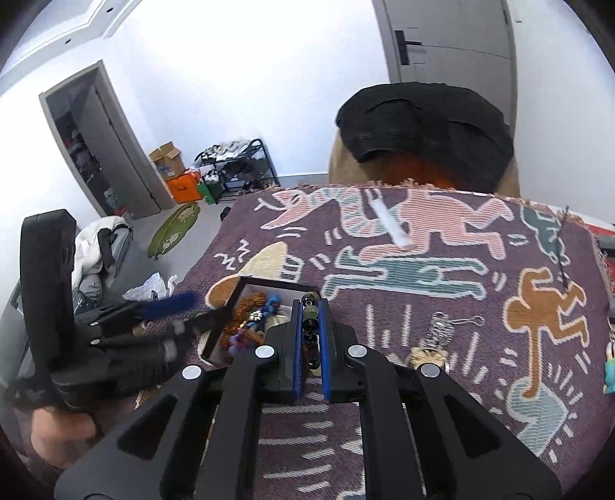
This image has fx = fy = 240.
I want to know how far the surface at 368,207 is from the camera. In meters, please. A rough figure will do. 0.40 m, roughly.
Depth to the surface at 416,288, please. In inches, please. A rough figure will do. I'd say 11 in.
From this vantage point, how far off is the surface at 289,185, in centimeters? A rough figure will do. Estimated at 202 cm.
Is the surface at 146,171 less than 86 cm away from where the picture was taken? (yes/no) no
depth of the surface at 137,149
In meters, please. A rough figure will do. It's roughly 1.90 m from the lens.
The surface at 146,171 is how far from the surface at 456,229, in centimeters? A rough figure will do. It's about 286 cm.
